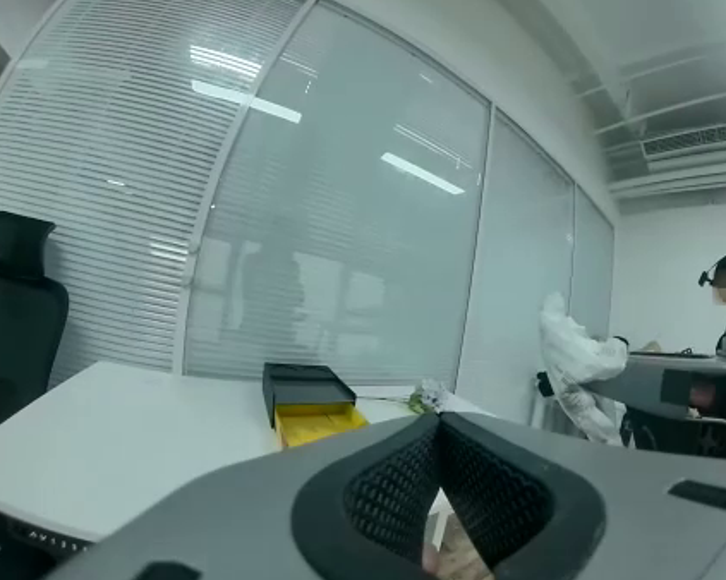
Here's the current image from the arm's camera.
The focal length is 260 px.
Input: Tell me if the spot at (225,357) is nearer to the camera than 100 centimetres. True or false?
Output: True.
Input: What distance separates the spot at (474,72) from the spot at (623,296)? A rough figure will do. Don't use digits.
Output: Two hundred fifty-five centimetres.
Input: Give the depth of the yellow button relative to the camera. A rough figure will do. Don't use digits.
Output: No yellow button in view.
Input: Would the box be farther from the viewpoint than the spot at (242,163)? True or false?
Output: False.
